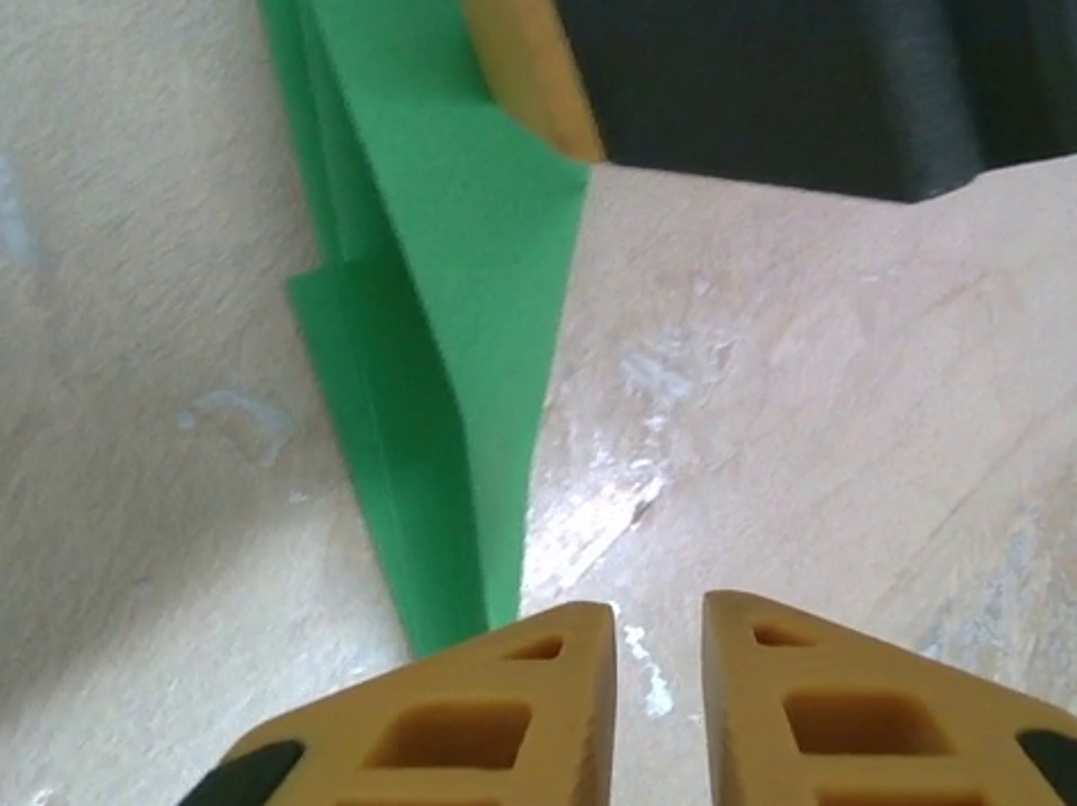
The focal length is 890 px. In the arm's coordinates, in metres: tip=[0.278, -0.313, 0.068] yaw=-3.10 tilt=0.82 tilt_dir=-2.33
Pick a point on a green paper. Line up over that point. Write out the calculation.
Green paper: at (442, 210)
Spot straight below the gripper: (447, 557)
Error right in the picture ≈ -0.006 m
Error up in the picture ≈ 0.051 m
Picture right, in the arm's axes = (cos(yaw), sin(yaw)) = (cos(-3.10), sin(-3.10)) = (-0.999, -0.042)
Picture up, in the arm's axes = (-sin(yaw), cos(yaw)) = (0.042, -0.999)
Move = error right · picture right + error up · picture up = -0.006 · (-0.999, -0.042) + 0.051 · (0.042, -0.999) = (0.008, -0.051) m
New position = tip + move = (0.278, -0.313) + (0.008, -0.051) = (0.286, -0.364) m
Distance to move = √(0.008² + (-0.051)²) = 0.052 m
Lined up to begin with (within 0.02 m)? 0.052 ≥ 0.02, so no
